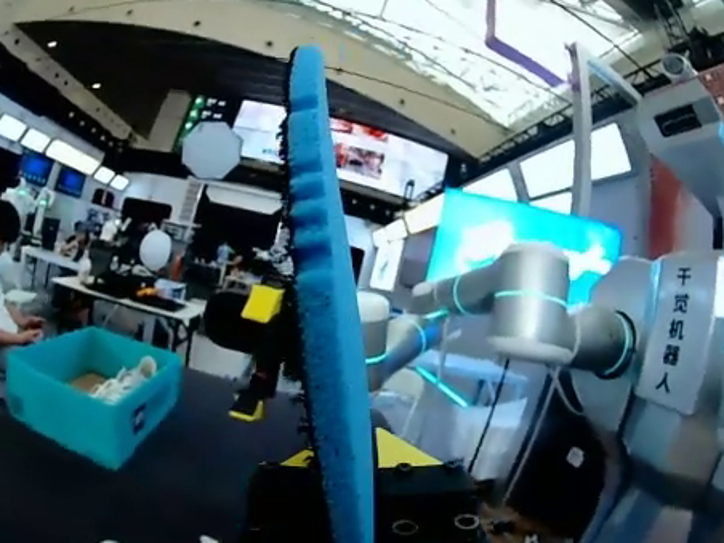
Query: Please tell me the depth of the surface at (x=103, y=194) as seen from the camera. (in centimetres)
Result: 578.5 centimetres, roughly.
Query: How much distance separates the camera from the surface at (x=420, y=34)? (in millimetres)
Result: Somewhere near 4143 millimetres.
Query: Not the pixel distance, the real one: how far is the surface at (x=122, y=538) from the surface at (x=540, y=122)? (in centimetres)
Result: I get 601.4 centimetres.
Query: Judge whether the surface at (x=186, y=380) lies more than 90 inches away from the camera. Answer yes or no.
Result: No
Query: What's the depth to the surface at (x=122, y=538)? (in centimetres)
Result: I'd estimate 26.5 centimetres.
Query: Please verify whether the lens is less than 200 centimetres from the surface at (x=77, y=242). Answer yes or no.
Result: No
